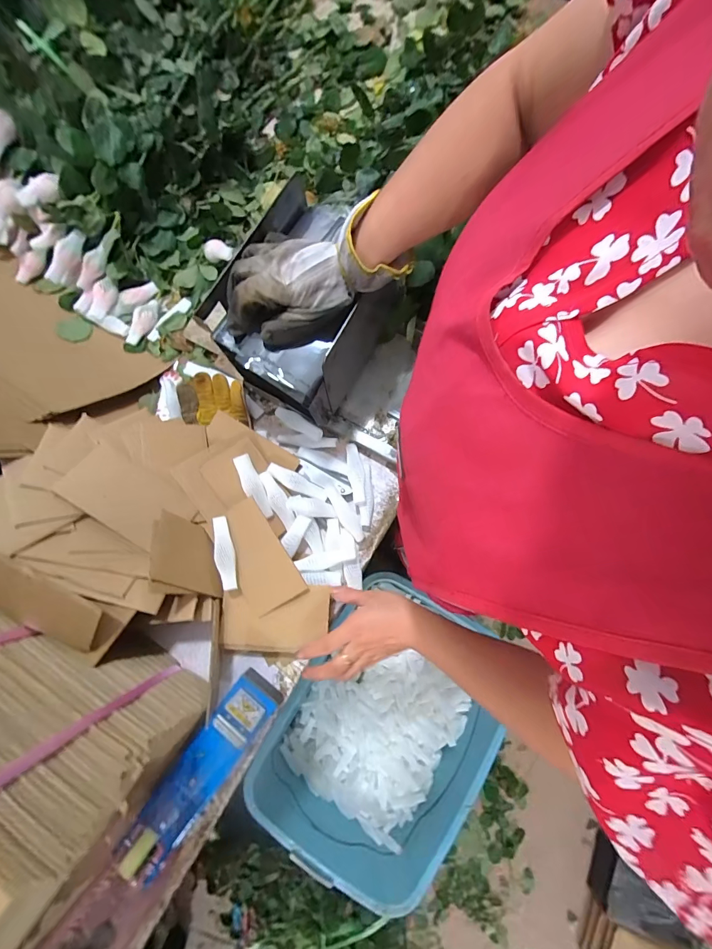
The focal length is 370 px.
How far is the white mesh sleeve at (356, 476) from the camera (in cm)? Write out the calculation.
Opposite edges: (352, 444), (359, 508)
Actual size ~ 9.6 cm
Size in pixels = sqrt((359 - 352)**2 + (508 - 444)**2) = 64 px
Depth = focal length * actual size / size in pixels = 370 * 9.6 / 64 = 55.5 cm
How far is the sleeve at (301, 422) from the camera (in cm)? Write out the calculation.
Opposite edges: (274, 411), (323, 436)
Actual size ~ 8.3 cm
Size in pixels = sqrt((323 - 274)**2 + (436 - 411)**2) = 55 px
Depth = focal length * actual size / size in pixels = 370 * 8.3 / 55 = 55.8 cm
